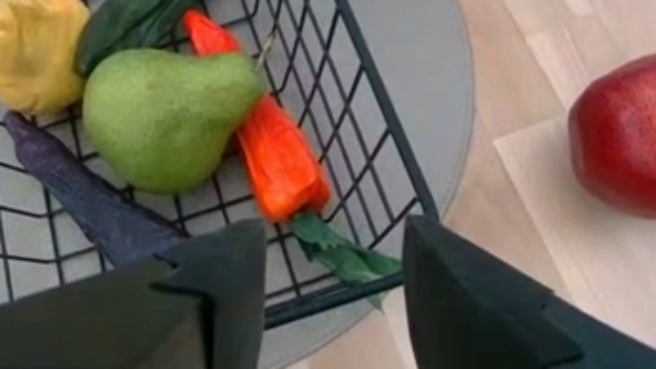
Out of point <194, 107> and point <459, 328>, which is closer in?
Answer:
point <459, 328>
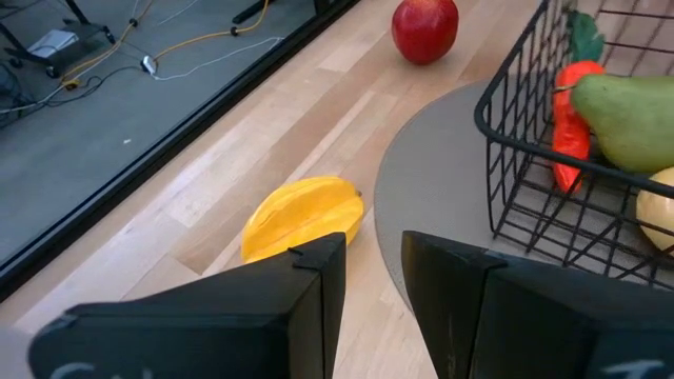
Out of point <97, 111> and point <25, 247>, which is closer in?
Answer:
point <25, 247>
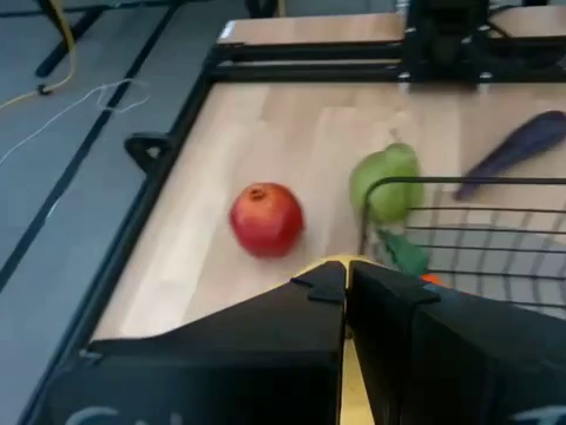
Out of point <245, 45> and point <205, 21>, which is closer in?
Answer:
point <245, 45>
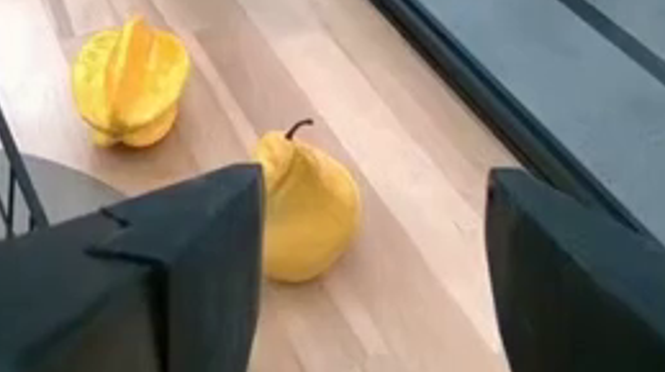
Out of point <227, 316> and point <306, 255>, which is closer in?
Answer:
point <227, 316>
